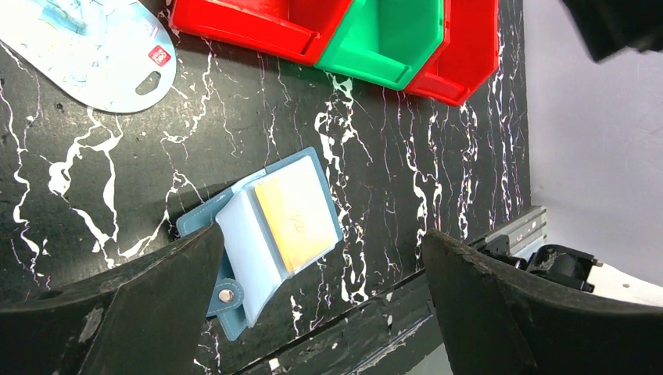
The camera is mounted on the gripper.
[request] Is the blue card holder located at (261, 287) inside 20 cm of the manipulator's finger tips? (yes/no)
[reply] Yes
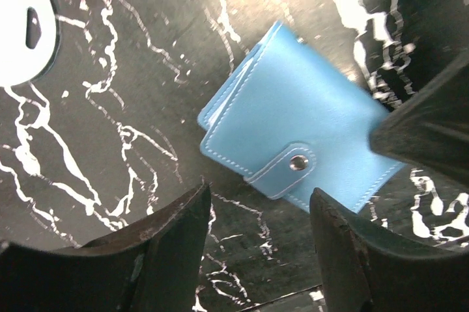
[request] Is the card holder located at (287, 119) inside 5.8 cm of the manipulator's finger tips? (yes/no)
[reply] Yes
